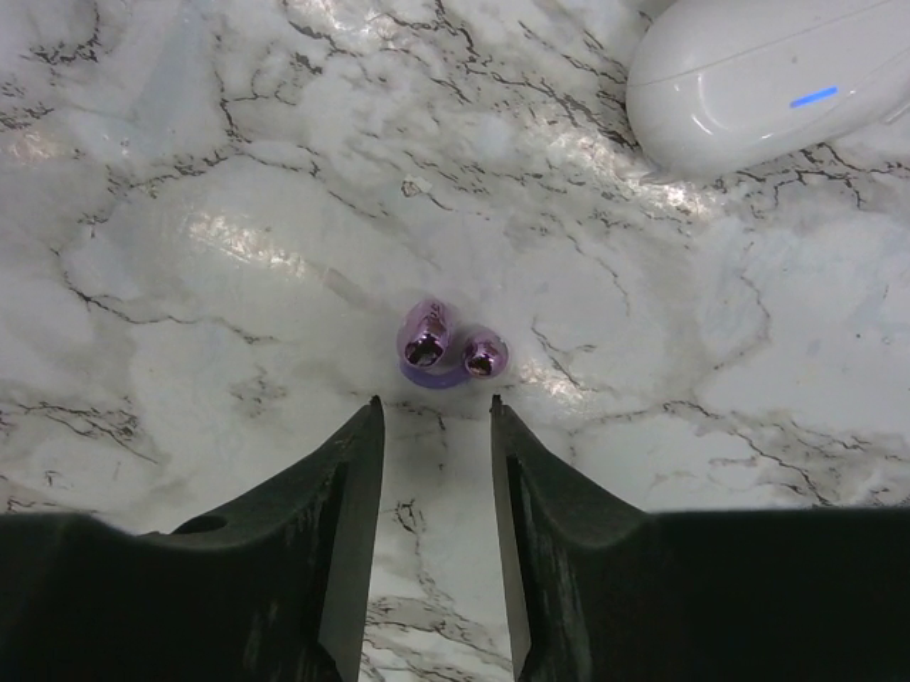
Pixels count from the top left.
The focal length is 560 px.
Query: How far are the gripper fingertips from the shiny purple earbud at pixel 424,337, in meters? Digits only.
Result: 0.022
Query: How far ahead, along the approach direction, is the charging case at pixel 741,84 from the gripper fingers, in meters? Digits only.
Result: 0.034
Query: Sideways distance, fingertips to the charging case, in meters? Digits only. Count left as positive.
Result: -0.065
